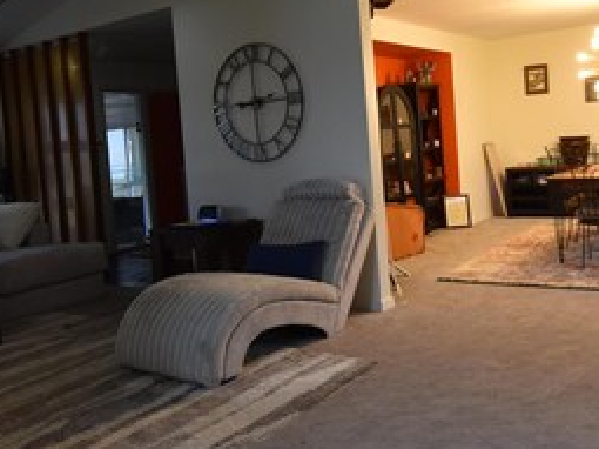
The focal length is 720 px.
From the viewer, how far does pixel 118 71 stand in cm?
808

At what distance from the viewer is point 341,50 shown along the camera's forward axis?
472 centimetres

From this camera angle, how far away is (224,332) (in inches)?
139

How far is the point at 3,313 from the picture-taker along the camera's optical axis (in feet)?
17.1

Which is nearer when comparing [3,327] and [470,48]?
[3,327]

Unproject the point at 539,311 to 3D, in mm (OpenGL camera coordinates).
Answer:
(1470, -523, -4408)

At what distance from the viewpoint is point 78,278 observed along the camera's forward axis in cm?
578

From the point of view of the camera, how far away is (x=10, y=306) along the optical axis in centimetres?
525

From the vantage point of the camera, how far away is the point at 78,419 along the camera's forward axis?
327cm

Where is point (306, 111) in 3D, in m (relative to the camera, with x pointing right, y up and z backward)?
(0.05, 0.79, -4.96)

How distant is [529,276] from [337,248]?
173 cm

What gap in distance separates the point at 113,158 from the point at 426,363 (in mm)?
6456

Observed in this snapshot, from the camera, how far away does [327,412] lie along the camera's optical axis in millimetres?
3151

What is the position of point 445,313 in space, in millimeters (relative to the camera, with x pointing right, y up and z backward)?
(923, -553, -4561)

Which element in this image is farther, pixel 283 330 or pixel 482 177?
pixel 482 177

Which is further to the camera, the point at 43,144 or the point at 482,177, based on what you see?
the point at 482,177

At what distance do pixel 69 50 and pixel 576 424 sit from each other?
539 centimetres

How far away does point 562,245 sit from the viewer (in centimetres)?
595

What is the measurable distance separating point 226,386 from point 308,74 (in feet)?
7.58

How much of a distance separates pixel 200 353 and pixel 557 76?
6.55m

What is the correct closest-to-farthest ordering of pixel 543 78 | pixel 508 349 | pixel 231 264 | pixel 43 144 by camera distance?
pixel 508 349
pixel 231 264
pixel 43 144
pixel 543 78

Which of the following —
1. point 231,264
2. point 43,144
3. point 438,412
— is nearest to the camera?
point 438,412

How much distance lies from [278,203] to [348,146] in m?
0.62
